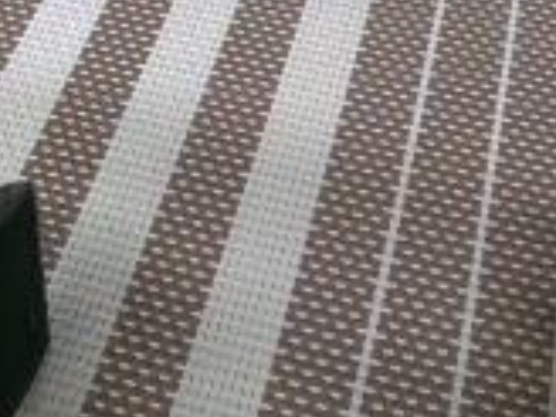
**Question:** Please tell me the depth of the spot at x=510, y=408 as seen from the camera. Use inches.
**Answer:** 4.0 in

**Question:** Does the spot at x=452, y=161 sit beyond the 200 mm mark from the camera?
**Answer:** no

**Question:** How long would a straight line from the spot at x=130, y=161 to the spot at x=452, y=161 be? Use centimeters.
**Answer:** 5.1 cm

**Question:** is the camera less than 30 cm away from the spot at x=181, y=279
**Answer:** yes

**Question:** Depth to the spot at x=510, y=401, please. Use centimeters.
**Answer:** 10.1 cm

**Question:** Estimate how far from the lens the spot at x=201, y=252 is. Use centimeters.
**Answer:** 10.9 cm

